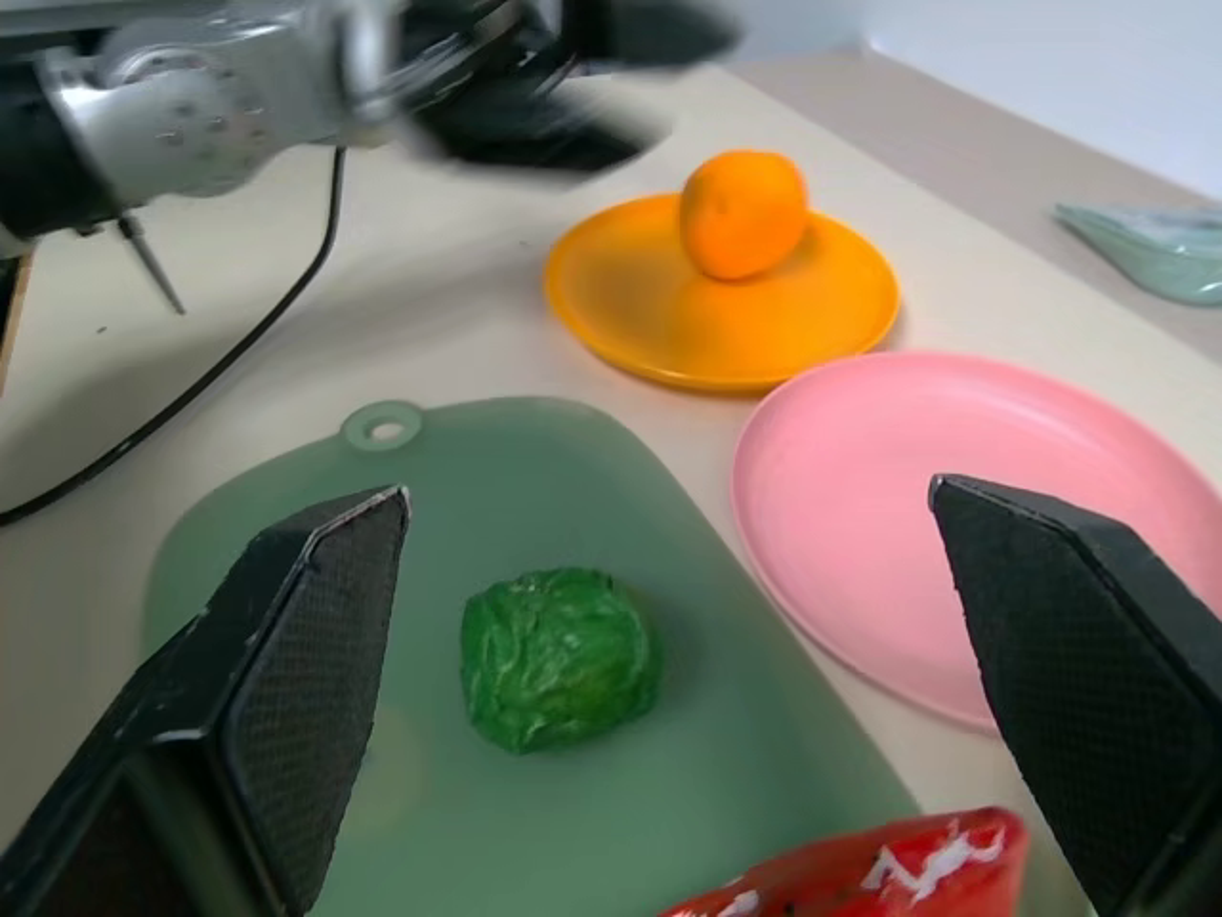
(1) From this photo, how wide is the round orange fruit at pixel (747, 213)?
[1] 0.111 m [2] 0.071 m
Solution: [2]
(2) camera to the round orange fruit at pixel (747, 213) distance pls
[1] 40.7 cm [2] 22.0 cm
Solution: [1]
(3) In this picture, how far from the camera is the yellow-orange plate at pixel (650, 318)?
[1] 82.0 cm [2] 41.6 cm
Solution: [2]
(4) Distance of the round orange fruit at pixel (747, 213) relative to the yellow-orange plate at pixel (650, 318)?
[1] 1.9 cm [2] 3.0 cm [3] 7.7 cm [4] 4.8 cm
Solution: [3]
